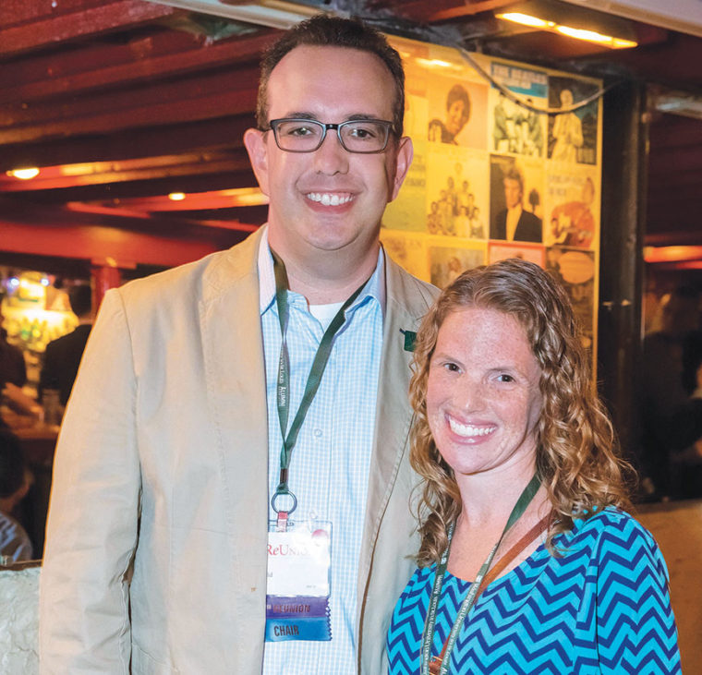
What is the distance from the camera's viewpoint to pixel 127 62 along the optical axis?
9.43 feet

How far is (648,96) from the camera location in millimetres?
4000

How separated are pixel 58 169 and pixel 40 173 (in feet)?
0.19

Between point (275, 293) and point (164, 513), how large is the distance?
0.49 meters

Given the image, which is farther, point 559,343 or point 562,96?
point 562,96

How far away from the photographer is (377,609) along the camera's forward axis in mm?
1783

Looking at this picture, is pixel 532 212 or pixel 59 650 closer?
pixel 59 650

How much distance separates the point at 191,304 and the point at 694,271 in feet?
10.4

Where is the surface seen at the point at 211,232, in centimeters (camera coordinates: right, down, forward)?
(-47, -35, 311)

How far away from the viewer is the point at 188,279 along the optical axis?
1906 mm

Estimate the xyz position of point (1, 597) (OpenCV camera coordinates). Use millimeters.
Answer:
(-1026, 764, 2734)

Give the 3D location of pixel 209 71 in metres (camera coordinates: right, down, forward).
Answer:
(-0.46, -0.86, 3.00)

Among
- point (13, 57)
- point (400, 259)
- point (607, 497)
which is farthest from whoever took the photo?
point (400, 259)

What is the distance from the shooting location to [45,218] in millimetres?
2744

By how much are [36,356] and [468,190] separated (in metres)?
1.69

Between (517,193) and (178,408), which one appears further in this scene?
(517,193)

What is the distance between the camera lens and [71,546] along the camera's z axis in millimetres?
1735

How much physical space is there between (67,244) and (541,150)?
1.92 meters

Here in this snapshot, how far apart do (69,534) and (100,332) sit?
0.39 metres

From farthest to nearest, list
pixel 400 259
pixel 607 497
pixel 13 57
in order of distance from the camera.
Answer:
pixel 400 259 → pixel 13 57 → pixel 607 497

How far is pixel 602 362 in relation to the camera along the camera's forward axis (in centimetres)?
400

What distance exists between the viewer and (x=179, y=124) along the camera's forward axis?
3.00 metres

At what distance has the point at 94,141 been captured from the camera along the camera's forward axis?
2.86m
